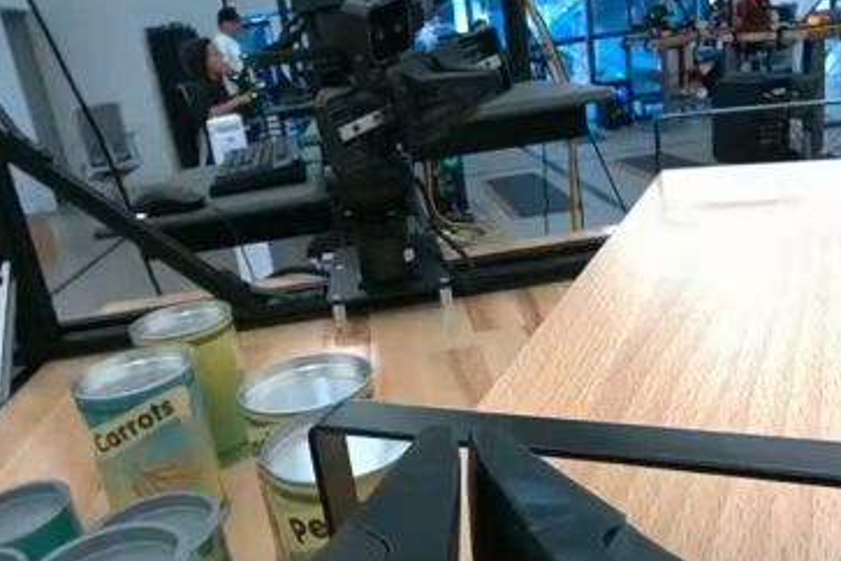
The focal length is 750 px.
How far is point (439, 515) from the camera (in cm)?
7.5
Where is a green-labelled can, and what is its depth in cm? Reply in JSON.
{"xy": [24, 520], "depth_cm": 43.0}
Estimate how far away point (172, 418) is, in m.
0.41
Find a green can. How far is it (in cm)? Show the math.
Location: (313, 381)
Edges: (245, 420), (361, 358)
Size in the image = sqrt((361 - 245)^2 + (420 - 358)^2) = 132 px
Actual size: about 6.9 cm
Depth = focal length * actual size / size in the image = 750 * 6.9 / 132 = 39.2 cm
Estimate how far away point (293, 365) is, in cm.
39.7
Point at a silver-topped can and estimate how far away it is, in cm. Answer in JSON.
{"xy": [288, 469], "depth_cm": 30.3}
